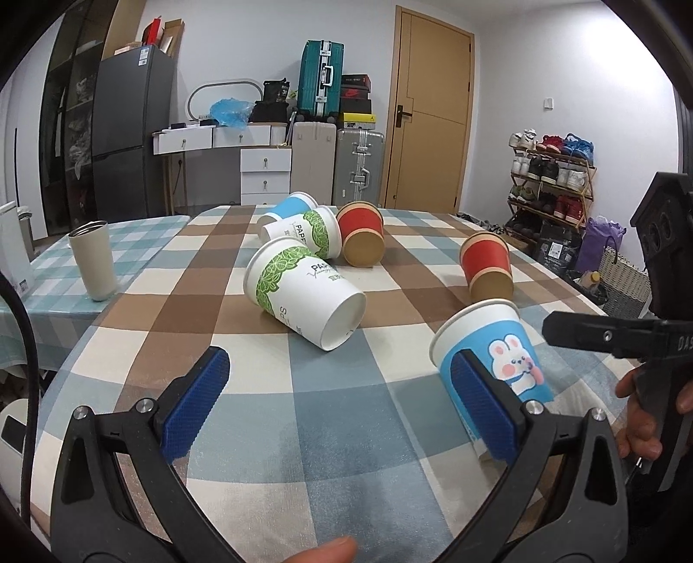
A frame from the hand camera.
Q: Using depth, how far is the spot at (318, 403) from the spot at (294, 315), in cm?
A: Straight line: 6.7 centimetres.
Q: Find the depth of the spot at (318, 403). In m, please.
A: 0.160 metres from the camera.
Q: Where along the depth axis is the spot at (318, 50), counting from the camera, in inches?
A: Depth: 55.0 inches.
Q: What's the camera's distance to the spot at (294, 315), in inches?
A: Around 7.6 inches.
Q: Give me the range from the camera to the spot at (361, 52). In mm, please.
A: Roughly 1848 millimetres from the viewpoint.
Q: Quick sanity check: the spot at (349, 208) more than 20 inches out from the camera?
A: no
